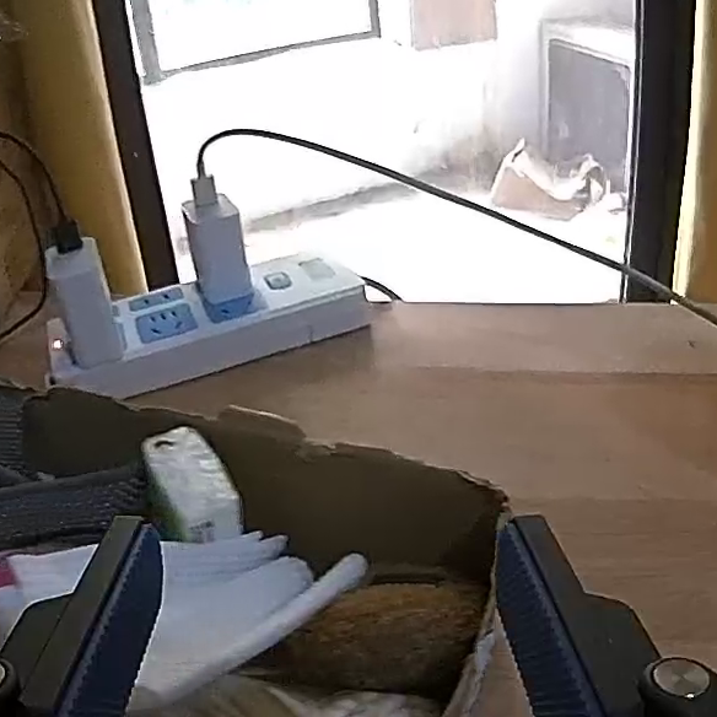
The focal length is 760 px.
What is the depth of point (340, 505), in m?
0.264
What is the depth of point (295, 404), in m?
0.402
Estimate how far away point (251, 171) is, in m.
2.167
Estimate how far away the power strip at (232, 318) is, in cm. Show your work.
True span ~ 18.7 cm
Edge pixels: (50, 367), (362, 284)
Span in pixels = sqrt((362 - 50)**2 + (367 - 284)**2) = 323 px
Distance = focal length * true span / span in pixels = 760 * 18.7 / 323 = 44.0 cm
